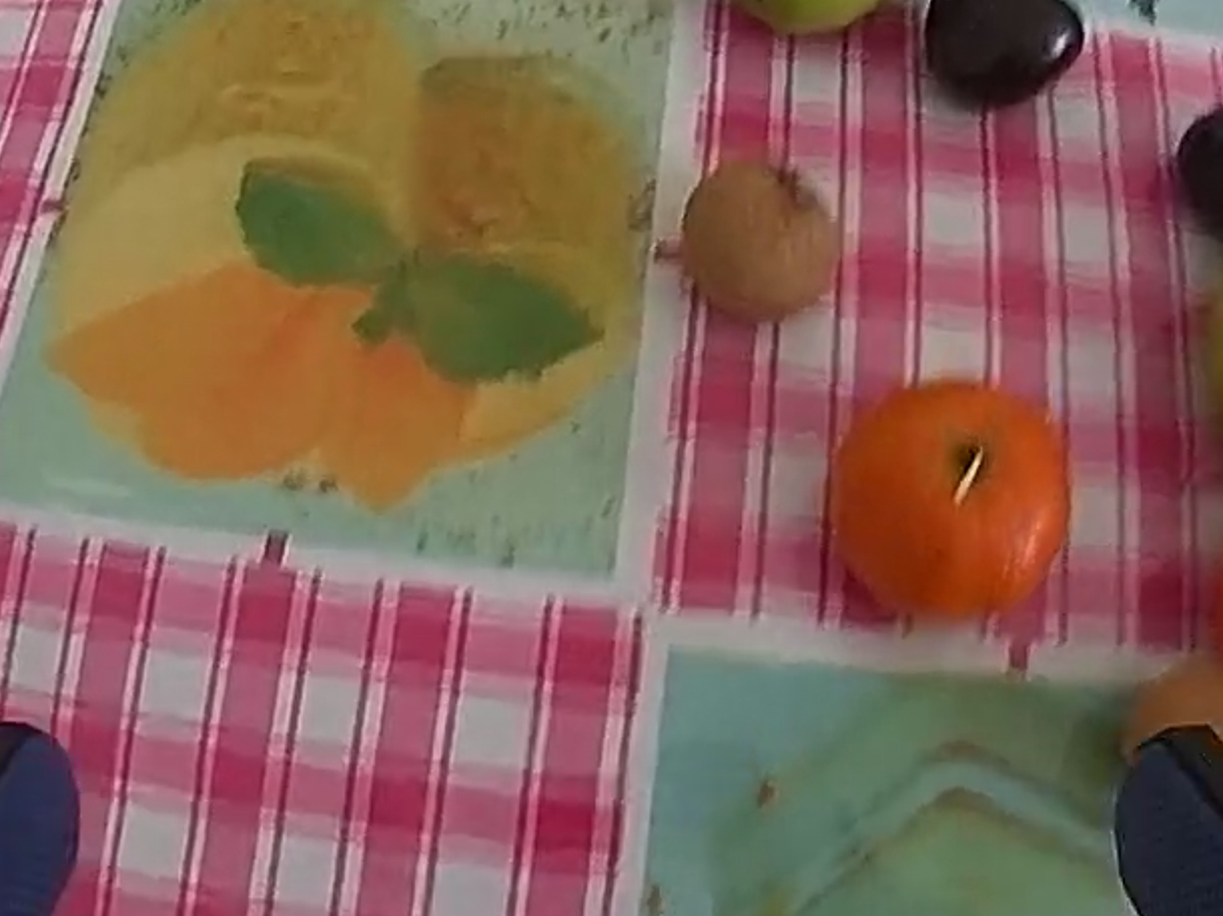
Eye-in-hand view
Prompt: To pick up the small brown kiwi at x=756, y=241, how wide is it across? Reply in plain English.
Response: The real-world width of the small brown kiwi at x=756, y=241 is close to 26 mm.

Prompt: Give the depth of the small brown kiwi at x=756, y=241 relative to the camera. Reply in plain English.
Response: The small brown kiwi at x=756, y=241 sits 193 mm from the camera.

